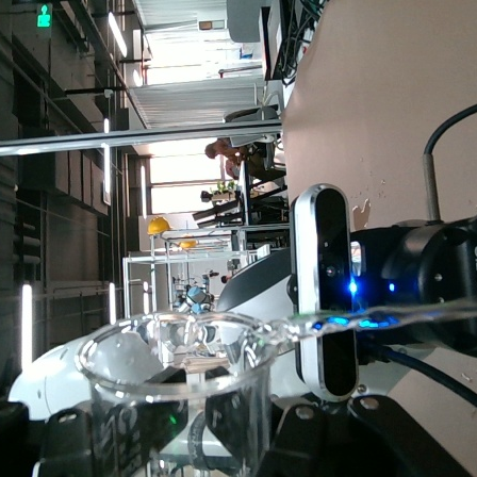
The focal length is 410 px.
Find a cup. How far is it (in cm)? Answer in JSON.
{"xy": [155, 364], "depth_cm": 14.1}
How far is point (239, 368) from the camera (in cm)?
13.7
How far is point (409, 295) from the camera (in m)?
0.21
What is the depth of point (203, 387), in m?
0.10
